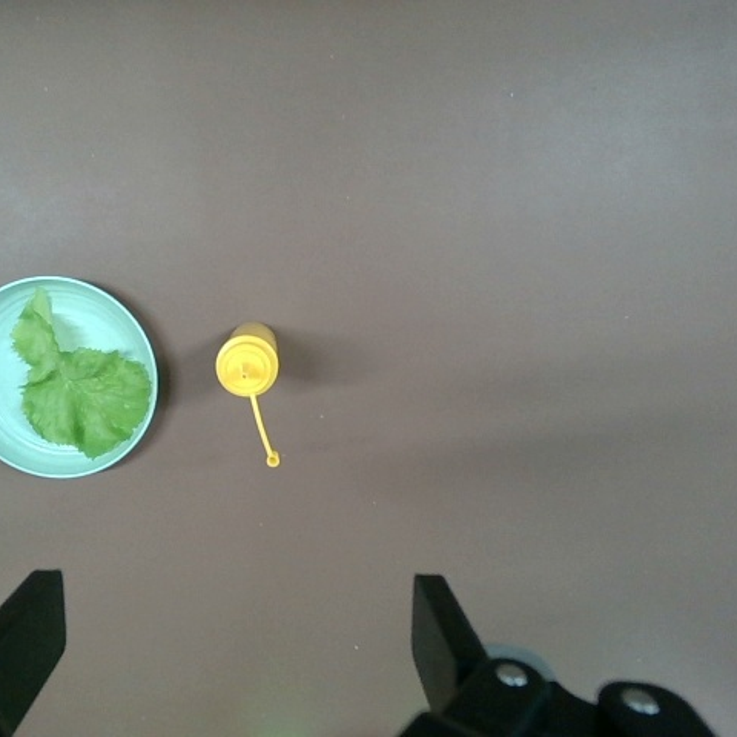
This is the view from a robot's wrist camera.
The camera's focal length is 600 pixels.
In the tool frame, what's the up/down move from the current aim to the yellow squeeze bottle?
Up by 3.2 centimetres.

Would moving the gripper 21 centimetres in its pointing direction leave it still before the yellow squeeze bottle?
Yes.

